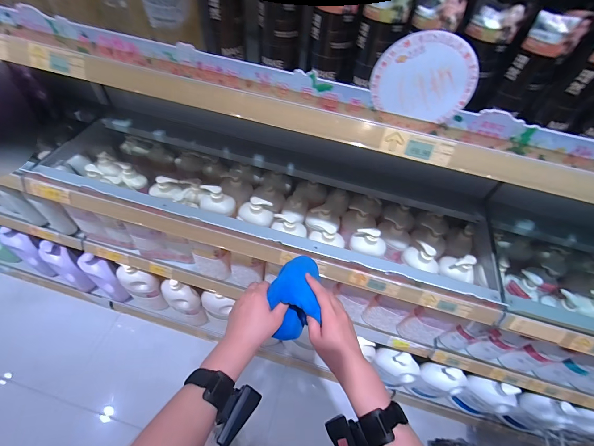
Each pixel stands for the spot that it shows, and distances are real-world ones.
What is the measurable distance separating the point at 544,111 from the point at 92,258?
50.74 inches

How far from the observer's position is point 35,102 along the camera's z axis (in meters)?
0.85

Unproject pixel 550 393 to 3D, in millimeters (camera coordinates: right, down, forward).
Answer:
(777, 524, 885)

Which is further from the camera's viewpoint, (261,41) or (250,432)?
(250,432)

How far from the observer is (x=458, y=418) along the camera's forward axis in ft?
3.81

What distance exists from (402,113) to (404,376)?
0.90 meters

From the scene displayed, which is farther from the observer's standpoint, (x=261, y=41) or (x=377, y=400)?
(x=261, y=41)

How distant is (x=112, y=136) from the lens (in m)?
0.97

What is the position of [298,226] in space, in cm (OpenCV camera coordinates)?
(0.5, 1.1, 83.3)

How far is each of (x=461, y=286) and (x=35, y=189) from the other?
3.567 feet

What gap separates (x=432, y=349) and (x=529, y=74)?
78.1 centimetres

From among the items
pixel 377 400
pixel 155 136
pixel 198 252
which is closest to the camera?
pixel 377 400

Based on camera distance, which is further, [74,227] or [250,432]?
[250,432]

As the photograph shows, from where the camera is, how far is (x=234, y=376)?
37.2cm

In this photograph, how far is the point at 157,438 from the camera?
30.1 centimetres

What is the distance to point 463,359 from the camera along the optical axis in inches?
35.01

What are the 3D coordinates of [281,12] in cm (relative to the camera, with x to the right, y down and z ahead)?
(-2.2, -29.3, 40.2)

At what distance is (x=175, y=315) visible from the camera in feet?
3.85

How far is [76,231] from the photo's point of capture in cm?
97.0

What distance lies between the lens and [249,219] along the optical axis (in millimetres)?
845

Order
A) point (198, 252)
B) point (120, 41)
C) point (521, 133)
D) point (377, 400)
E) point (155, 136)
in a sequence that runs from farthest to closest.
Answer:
1. point (155, 136)
2. point (198, 252)
3. point (120, 41)
4. point (521, 133)
5. point (377, 400)

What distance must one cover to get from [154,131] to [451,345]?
3.687 feet

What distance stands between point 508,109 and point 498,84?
4.1 centimetres
